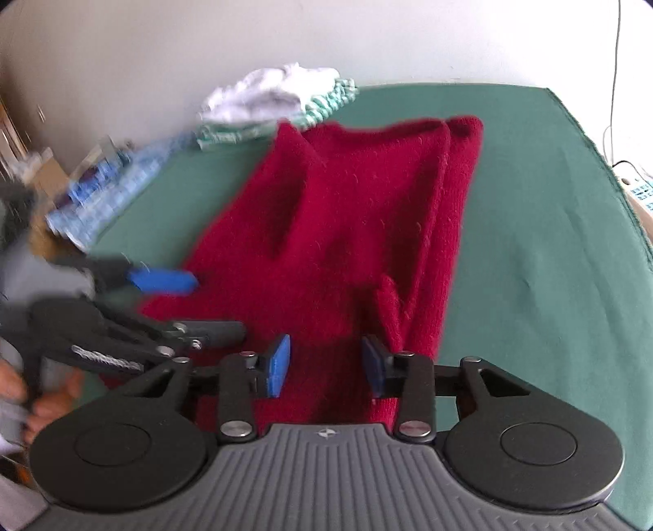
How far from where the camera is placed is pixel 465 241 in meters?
0.225

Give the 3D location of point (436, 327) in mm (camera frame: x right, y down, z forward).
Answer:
(61, 34, 169)

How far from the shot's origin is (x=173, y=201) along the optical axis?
1.361 ft

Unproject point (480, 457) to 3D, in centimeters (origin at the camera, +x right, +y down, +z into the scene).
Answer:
(2.8, 3.6, 4.4)

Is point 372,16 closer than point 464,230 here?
No

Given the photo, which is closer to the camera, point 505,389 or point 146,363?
point 505,389

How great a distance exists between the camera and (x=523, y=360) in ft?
0.496

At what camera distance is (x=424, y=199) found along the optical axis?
0.230m

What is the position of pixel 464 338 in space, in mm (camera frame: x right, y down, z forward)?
(82, 43, 173)

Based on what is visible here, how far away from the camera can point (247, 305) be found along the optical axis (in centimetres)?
20.8

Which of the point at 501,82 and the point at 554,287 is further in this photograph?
the point at 501,82

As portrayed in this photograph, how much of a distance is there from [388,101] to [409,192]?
0.349 meters

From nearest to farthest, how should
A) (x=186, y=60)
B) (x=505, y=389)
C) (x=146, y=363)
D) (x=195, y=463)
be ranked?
1. (x=195, y=463)
2. (x=505, y=389)
3. (x=146, y=363)
4. (x=186, y=60)

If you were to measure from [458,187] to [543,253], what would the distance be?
0.307 feet

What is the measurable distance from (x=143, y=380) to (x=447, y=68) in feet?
2.142

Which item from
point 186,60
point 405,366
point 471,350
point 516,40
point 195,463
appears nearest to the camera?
point 195,463

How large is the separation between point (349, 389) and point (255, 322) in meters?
0.083

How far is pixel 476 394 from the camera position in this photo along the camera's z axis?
0.066 m

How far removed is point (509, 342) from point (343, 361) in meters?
0.104

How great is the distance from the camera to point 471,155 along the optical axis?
0.280m

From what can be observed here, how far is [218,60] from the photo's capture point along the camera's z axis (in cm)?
59.4

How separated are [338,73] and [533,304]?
1.961 ft

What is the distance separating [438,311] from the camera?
17.5 cm
